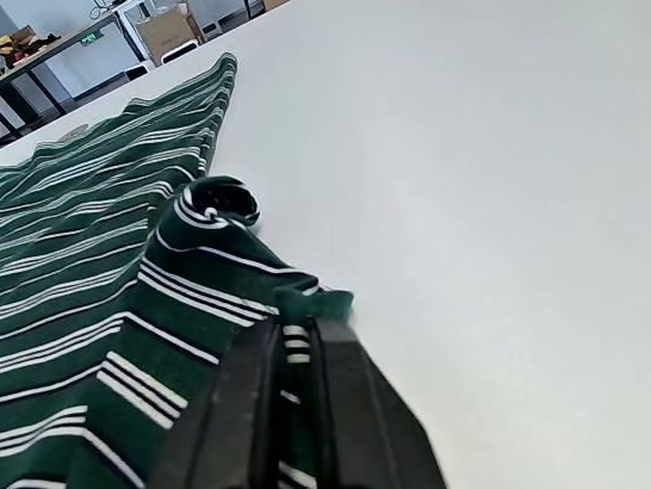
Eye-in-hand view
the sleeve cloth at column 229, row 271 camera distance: 12.5 cm.
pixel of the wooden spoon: Not in the image.
